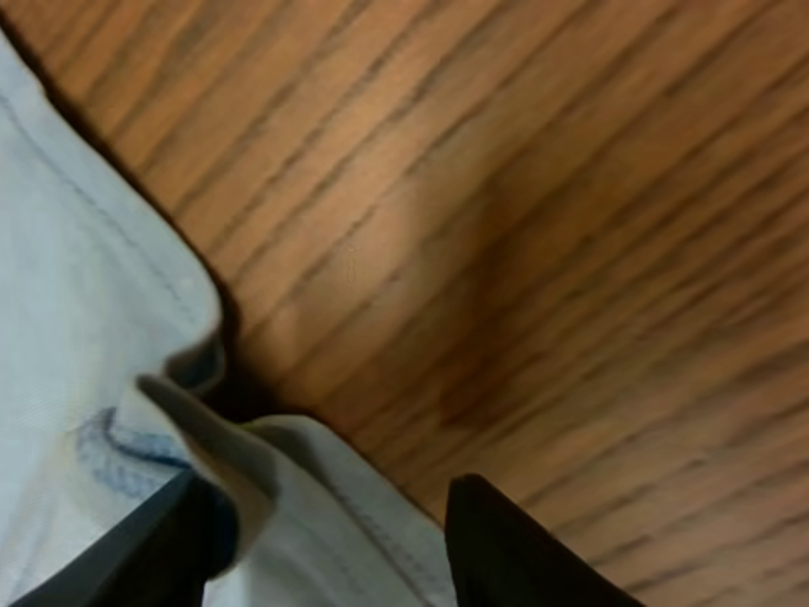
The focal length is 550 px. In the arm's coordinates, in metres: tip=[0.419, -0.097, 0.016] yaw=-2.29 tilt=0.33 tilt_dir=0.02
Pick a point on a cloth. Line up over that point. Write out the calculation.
Cloth: pixel (4, 292)
Going straight down, the gripper lands at: (350, 446)
Error right in the picture ≈ -0.085 m
Error up in the picture ≈ 0.029 m
Picture right, in the arm's axes = (cos(yaw), sin(yaw)) = (cos(-2.29), sin(-2.29)) = (-0.659, -0.752)
Picture up, in the arm's axes = (-sin(yaw), cos(yaw)) = (0.752, -0.659)
Move = error right * picture right + error up * picture up = -0.085 * (-0.659, -0.752) + 0.029 * (0.752, -0.659) = (0.078, 0.045) m
Goal = tip + move = (0.419, -0.097) + (0.078, 0.045) = (0.497, -0.052) m
Length of the move = sqrt(0.078^2 + 0.045^2) = 0.090 m
Lined up already (within 0.02 m)? 0.090 >= 0.02, so no
